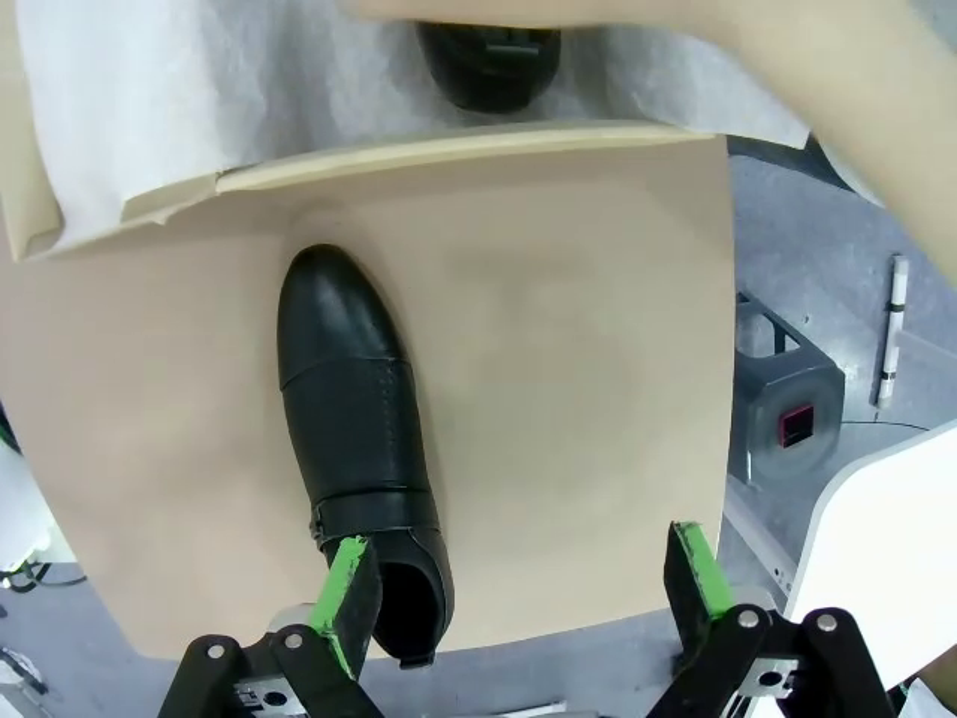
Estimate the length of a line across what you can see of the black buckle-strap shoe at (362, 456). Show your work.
True size ≈ 7.6 cm
Endpoints: (300, 468), (422, 445)
Size in the image = sqrt((422 - 300)^2 + (468 - 445)^2) = 124 px
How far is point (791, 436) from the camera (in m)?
0.956
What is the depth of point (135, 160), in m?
0.175
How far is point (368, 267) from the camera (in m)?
0.327
